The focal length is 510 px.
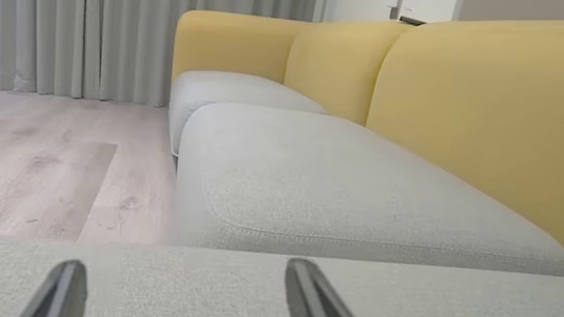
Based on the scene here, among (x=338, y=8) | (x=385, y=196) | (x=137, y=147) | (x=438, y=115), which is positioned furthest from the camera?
(x=338, y=8)

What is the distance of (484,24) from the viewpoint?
1.399 meters

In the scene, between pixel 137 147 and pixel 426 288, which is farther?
pixel 137 147

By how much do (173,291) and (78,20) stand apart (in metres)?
3.559

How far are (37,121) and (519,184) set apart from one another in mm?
2370

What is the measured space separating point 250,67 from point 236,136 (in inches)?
74.45

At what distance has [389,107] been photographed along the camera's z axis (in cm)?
164.5

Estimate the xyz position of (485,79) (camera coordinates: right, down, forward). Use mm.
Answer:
(423, -162, 1210)

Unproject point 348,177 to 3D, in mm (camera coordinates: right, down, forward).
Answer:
(103, 32, 861)

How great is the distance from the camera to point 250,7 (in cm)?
371.4

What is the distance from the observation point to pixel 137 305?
33.6 cm

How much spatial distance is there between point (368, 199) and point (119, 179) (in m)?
1.291

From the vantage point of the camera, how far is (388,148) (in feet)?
4.073

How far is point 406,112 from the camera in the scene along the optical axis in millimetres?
1529

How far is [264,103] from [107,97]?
7.308 feet

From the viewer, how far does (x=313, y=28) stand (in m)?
2.613

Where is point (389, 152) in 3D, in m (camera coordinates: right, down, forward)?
(0.227, -0.010, 1.179)

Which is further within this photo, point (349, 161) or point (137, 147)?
point (137, 147)

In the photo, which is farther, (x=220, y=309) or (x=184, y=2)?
(x=184, y=2)

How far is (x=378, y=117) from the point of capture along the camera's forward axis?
1703 millimetres

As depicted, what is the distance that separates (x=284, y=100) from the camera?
1.978 m

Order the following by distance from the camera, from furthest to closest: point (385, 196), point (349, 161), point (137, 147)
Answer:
point (137, 147)
point (349, 161)
point (385, 196)

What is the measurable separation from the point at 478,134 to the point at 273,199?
0.629m
